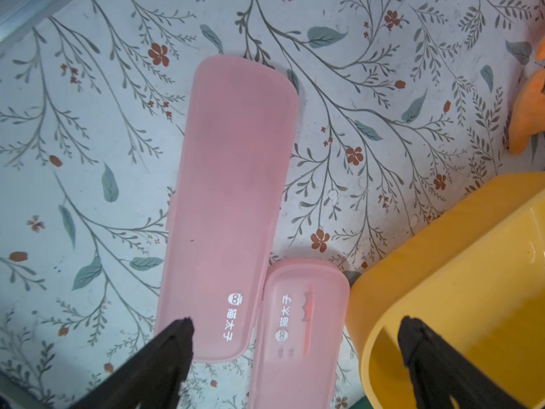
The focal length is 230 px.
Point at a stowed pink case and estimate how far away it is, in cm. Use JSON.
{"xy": [240, 132], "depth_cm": 17.9}
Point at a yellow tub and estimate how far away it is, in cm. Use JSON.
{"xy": [520, 275], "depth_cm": 24.2}
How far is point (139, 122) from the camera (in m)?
0.168
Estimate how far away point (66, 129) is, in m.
0.161
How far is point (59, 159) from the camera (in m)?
0.162
